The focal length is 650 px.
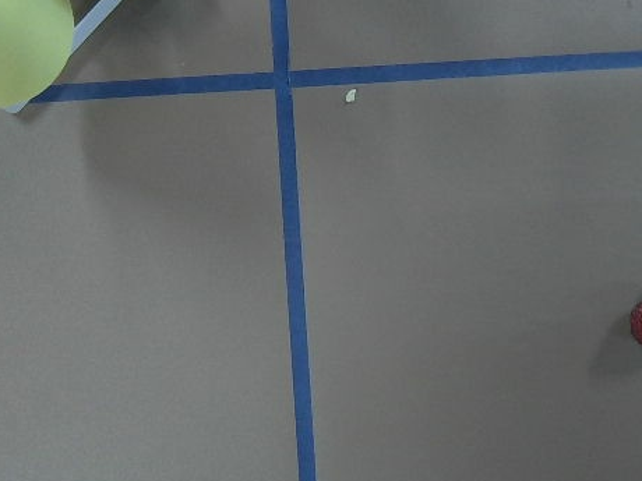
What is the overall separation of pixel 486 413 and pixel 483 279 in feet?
0.255

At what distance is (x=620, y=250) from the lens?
0.373 metres

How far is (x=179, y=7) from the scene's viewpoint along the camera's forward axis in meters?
0.385

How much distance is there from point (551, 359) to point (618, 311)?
4.8 centimetres

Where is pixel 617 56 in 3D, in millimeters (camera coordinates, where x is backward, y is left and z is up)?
(-378, -173, 107)

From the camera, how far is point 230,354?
1.229 feet

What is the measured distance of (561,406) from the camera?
1.211 ft

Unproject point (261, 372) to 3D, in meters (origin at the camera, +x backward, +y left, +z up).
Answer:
(-0.374, 0.034, -0.077)

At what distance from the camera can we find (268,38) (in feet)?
1.256

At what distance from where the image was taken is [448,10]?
1.251 feet

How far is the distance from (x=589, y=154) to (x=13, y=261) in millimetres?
339

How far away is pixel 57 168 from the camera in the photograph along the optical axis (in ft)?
1.253

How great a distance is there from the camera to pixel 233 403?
1.225 feet

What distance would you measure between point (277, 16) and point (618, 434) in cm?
31.4

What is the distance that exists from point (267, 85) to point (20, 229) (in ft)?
0.541

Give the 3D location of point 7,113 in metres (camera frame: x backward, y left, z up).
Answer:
(-0.384, 0.180, 0.073)

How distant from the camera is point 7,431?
37.5cm

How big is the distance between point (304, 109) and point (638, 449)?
277 mm
